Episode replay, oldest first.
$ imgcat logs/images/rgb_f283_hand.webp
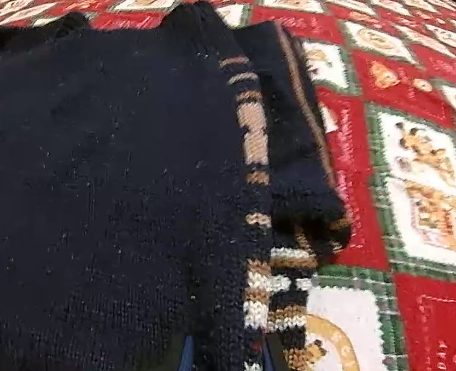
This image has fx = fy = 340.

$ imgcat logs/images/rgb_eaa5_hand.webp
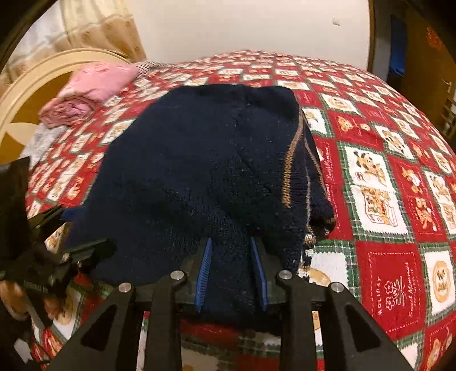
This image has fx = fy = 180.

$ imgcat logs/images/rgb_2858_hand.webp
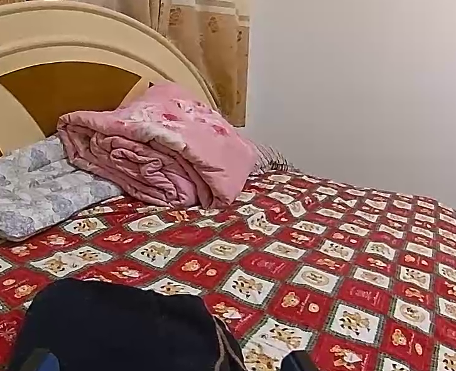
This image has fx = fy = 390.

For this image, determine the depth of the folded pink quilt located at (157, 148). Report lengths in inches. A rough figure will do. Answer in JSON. {"answer_in": 38}
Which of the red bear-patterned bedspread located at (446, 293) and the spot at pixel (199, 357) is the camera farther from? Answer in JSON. {"answer": "red bear-patterned bedspread located at (446, 293)"}
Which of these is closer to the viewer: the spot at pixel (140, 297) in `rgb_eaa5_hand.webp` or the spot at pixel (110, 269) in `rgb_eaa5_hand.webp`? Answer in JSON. {"answer": "spot at pixel (140, 297) in `rgb_eaa5_hand.webp`"}
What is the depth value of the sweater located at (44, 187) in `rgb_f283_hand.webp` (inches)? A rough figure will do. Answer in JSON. {"answer_in": 6}
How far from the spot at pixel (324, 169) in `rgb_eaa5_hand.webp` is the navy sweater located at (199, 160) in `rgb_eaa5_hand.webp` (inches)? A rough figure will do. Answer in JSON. {"answer_in": 5}
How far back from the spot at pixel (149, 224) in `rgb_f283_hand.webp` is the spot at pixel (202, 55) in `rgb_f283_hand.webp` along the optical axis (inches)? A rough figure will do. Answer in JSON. {"answer_in": 3}
